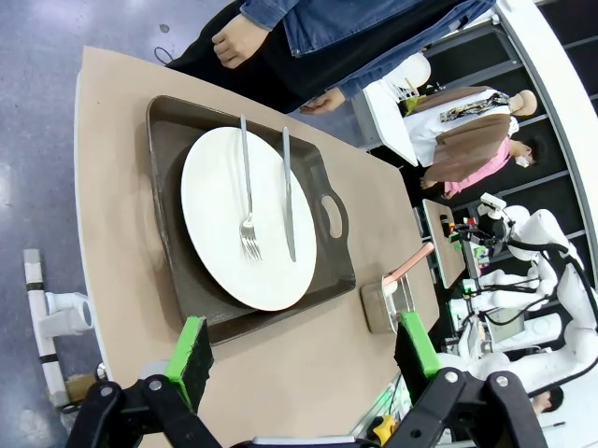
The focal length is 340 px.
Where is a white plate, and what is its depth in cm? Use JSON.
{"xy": [273, 284], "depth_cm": 44.0}
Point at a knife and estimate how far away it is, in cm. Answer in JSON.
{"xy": [285, 130], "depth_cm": 53.7}
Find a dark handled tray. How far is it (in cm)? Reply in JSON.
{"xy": [177, 121], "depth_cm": 39.7}
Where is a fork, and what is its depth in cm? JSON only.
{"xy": [248, 232], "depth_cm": 43.4}
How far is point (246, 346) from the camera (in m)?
0.39
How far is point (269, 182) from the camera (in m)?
0.50
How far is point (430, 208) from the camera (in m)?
2.17
